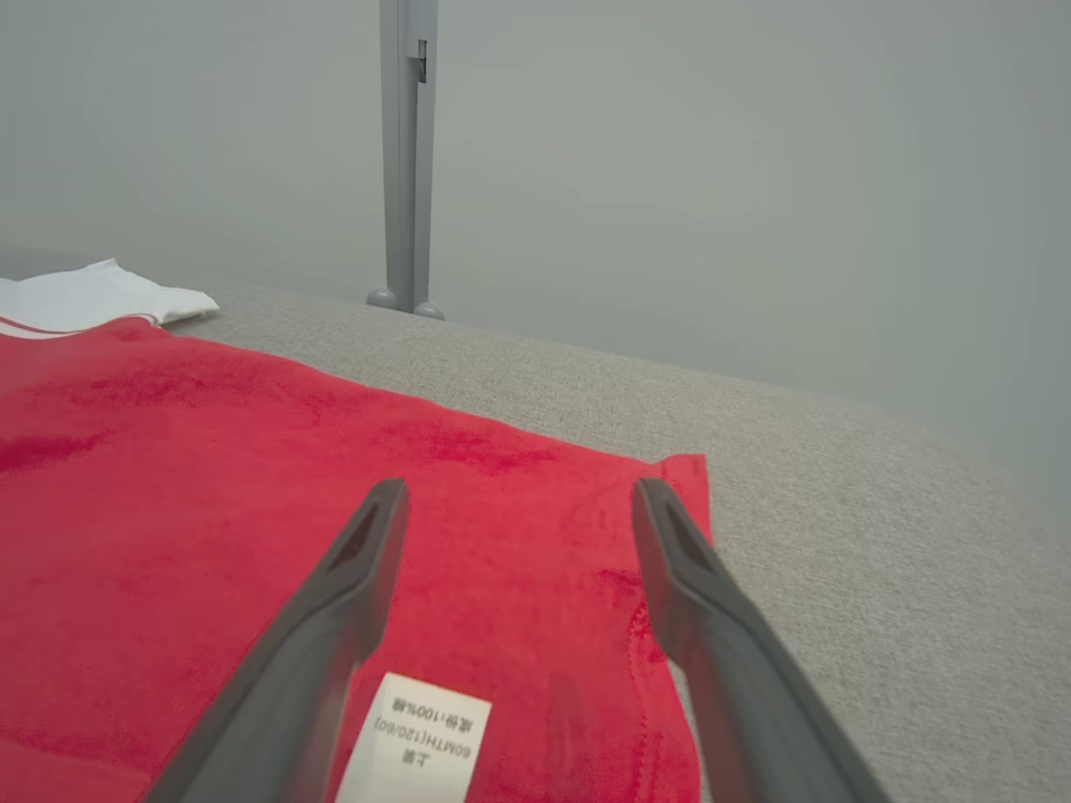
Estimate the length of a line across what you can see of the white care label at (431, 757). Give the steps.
True size ≈ 2.5 cm
Endpoints: (359, 735), (472, 770)
Size in pixels = √((472 - 359)² + (770 - 735)²) = 118 px
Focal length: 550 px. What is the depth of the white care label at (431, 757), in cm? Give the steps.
Distance from the camera = focal length × true size / size in pixels = 550 × 2.5 / 118 = 11.7 cm
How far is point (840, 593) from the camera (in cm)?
20.0
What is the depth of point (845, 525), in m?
0.233
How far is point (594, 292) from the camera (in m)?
0.604
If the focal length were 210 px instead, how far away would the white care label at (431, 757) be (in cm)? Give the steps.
Distance from the camera = focal length × true size / size in pixels = 210 × 2.5 / 118 = 4.4 cm
